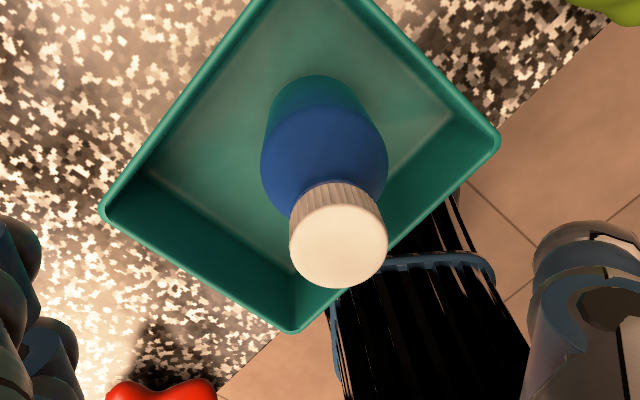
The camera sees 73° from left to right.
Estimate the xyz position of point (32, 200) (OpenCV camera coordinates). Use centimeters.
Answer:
(-18.0, 0.0, 26.9)

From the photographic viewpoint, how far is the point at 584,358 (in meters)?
0.066

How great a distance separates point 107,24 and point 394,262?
612mm

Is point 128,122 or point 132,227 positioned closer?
point 132,227

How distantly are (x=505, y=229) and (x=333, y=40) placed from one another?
4.294ft

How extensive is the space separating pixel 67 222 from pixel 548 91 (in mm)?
1262

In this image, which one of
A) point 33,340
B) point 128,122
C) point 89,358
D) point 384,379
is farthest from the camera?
point 384,379

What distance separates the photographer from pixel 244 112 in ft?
0.819

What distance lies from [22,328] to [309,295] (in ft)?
0.627

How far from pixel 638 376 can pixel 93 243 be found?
0.297 metres

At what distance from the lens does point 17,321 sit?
79mm

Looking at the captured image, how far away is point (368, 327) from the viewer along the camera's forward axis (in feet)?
2.123

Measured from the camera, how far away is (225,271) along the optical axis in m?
0.247

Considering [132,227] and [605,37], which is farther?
[605,37]

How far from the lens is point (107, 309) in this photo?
1.012 ft

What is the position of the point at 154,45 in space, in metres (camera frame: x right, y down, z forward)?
(-0.090, -0.084, 0.234)

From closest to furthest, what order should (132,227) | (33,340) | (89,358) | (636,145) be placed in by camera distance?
1. (33,340)
2. (132,227)
3. (89,358)
4. (636,145)

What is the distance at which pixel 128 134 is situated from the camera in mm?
254

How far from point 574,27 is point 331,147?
181 millimetres

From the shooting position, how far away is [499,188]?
1322mm

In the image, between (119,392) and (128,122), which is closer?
(128,122)

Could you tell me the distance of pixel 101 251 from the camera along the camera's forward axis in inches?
11.32

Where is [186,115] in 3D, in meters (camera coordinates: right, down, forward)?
(-0.077, -0.049, 0.248)
